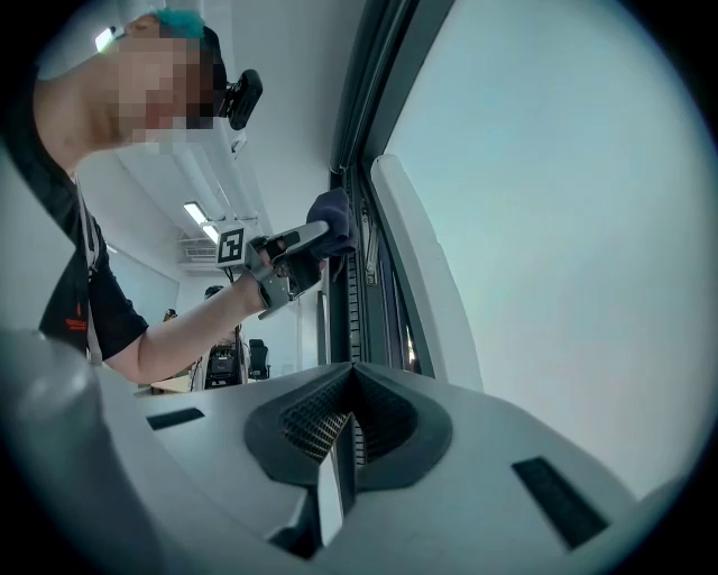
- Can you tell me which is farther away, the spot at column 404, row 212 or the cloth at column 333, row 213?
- the spot at column 404, row 212
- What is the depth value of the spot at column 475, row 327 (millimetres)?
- 206 mm
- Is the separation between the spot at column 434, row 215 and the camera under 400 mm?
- yep
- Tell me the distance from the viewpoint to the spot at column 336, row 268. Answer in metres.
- 0.319 m
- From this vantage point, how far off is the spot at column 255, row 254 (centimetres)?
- 22.5 cm
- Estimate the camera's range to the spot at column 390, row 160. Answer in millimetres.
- 326 mm
